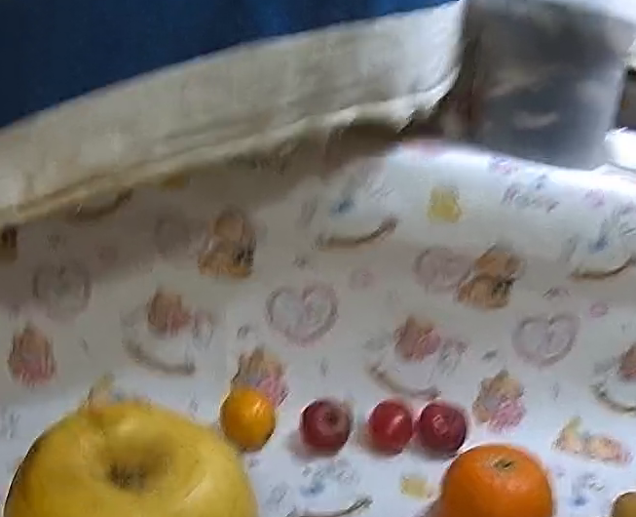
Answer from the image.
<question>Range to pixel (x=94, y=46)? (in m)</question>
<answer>0.23</answer>
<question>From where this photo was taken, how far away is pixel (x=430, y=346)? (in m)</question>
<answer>0.31</answer>
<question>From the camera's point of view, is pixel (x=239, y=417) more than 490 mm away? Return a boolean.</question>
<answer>false</answer>
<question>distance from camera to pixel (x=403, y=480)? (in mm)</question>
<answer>272</answer>
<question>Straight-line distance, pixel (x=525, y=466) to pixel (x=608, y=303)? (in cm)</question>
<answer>12</answer>
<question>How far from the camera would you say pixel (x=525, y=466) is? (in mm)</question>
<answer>227</answer>
